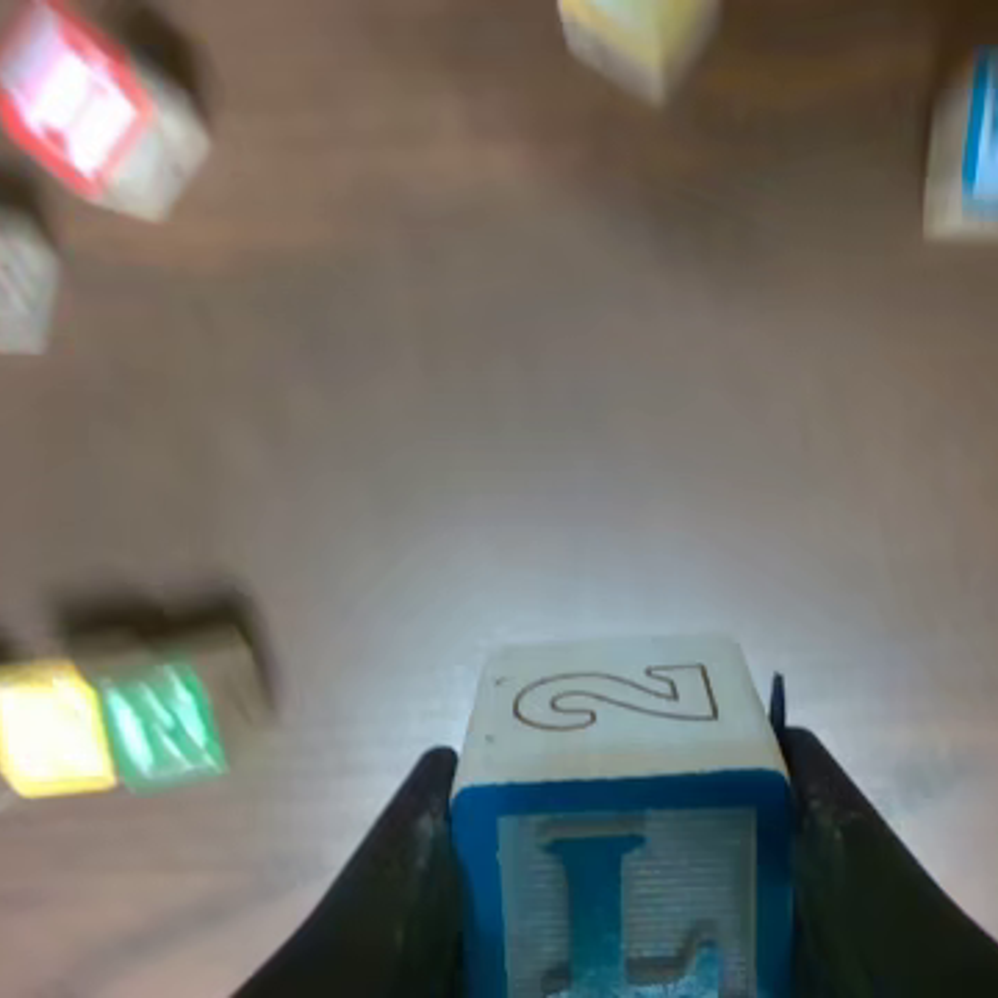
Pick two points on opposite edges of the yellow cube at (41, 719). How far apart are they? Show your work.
Actual span ≈ 3.6 cm
Edges: (28, 663), (60, 795)
Span in pixels = √((60 - 28)² + (795 - 663)²) = 136 px
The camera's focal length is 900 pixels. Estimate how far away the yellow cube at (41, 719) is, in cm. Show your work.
Distance from the camera = focal length × actual span / span in pixels = 900 × 3.6 / 136 = 23.8 cm
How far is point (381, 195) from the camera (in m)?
0.24
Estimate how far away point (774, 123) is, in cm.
23.3
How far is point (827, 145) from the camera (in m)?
0.23
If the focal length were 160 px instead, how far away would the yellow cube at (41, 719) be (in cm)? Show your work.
Distance from the camera = focal length × actual span / span in pixels = 160 × 3.6 / 136 = 4.2 cm
